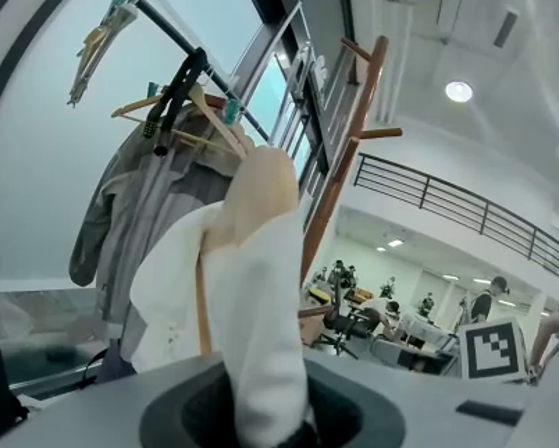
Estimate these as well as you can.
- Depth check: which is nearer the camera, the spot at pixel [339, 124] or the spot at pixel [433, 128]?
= spot at pixel [339, 124]
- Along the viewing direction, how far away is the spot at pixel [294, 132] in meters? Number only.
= 1.87
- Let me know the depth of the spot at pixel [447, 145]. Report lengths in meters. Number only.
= 4.06
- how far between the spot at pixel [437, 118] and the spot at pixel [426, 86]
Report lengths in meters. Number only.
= 0.86
